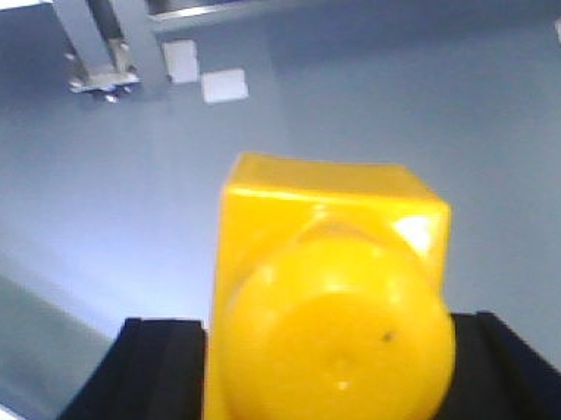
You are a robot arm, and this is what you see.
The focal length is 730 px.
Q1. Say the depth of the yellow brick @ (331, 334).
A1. 9 centimetres.

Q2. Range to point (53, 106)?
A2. 115 centimetres.

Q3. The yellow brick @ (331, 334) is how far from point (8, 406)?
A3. 107 centimetres.

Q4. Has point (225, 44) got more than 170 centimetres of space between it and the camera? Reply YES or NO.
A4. NO.

